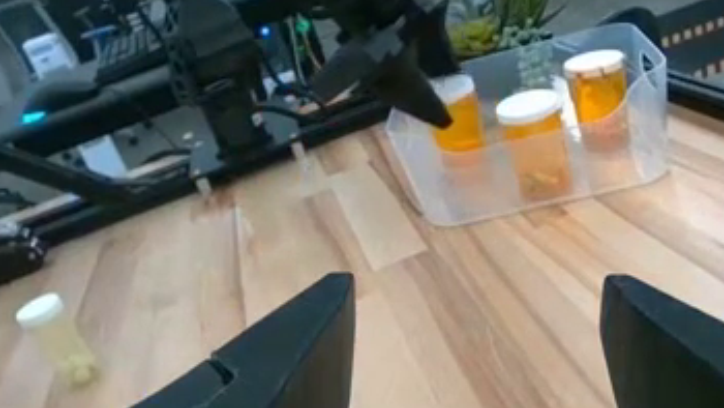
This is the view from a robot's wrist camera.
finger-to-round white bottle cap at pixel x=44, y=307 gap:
16.1 inches
